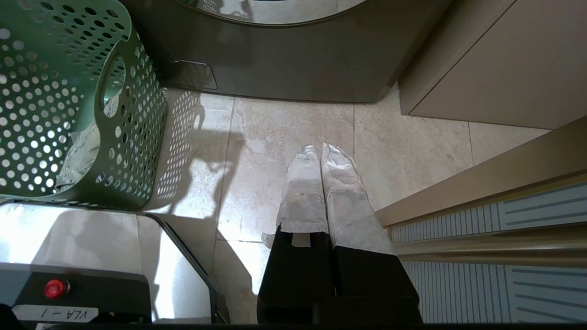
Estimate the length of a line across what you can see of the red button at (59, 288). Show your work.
True span ~ 3.8 cm
Edges: (44, 288), (70, 288)
Span in the image = 70 - 44 = 26 px
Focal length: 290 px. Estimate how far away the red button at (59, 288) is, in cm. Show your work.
Distance from the camera = focal length * true span / span in the image = 290 * 3.8 / 26 = 42.4 cm
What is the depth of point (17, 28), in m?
0.569
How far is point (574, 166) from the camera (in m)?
0.215
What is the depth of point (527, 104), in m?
0.721
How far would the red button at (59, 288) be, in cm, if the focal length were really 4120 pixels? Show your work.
Distance from the camera = focal length * true span / span in the image = 4120 * 3.8 / 26 = 602.2 cm
